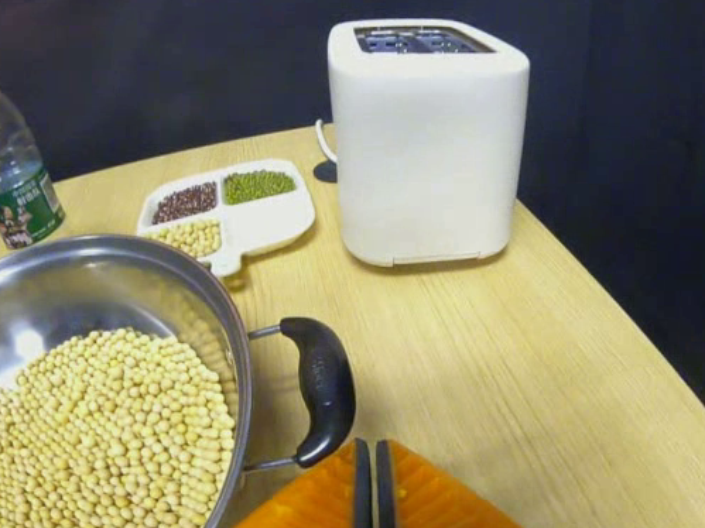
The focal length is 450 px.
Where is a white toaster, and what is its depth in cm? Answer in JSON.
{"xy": [425, 141], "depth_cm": 24.4}
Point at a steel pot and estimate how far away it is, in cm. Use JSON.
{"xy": [26, 297], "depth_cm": 23.6}
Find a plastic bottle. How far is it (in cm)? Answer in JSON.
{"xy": [4, 154], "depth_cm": 23.4}
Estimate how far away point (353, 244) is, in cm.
30.1
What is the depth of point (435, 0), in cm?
54.3
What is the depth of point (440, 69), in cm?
21.9
